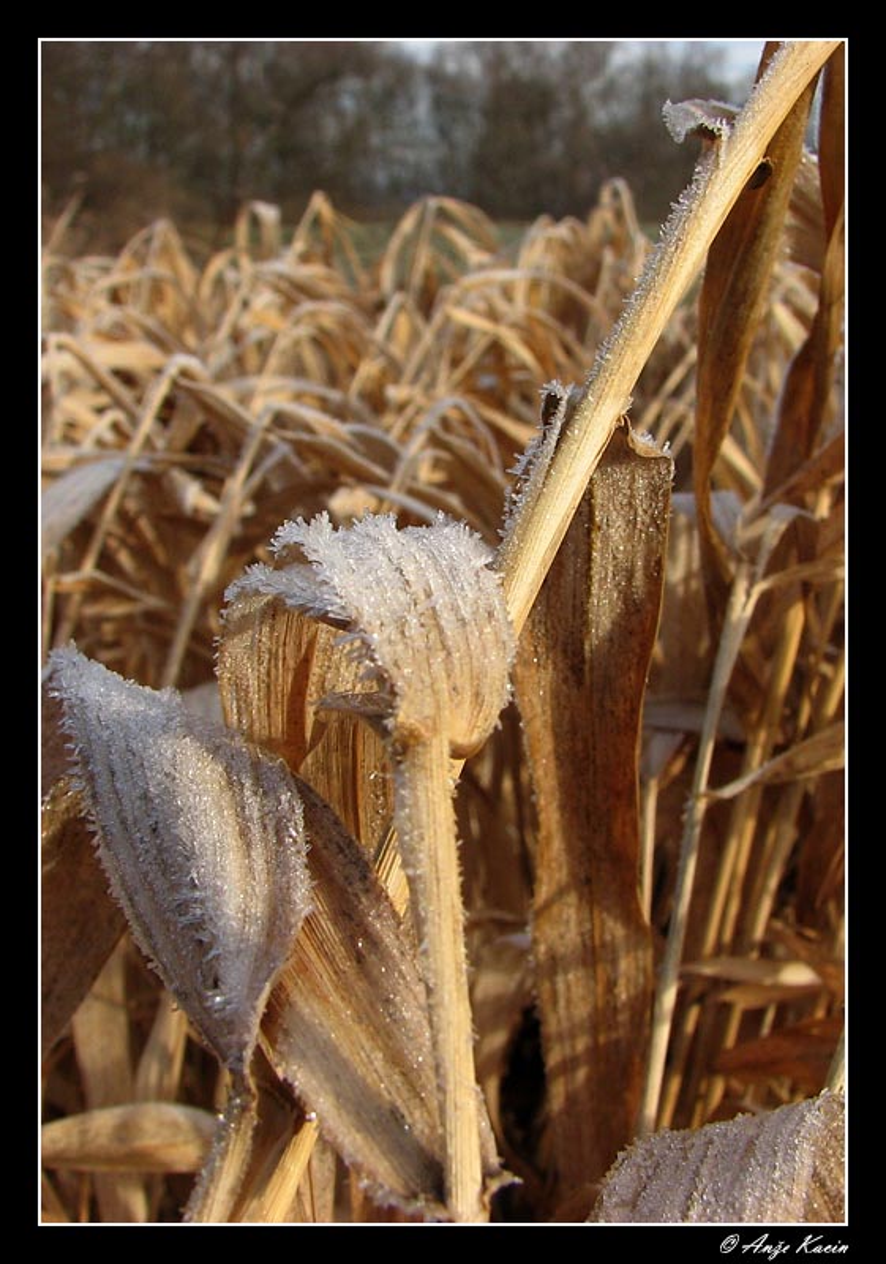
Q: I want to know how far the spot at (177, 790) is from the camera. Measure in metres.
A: 0.319 metres
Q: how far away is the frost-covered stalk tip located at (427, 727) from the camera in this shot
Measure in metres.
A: 0.285 metres
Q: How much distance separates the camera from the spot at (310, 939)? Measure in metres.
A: 0.309 metres
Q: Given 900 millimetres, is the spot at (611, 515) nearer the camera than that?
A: yes
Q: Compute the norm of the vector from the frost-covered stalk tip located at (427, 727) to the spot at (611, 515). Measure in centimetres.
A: 11.6 centimetres
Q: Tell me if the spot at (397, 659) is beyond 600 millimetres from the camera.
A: no
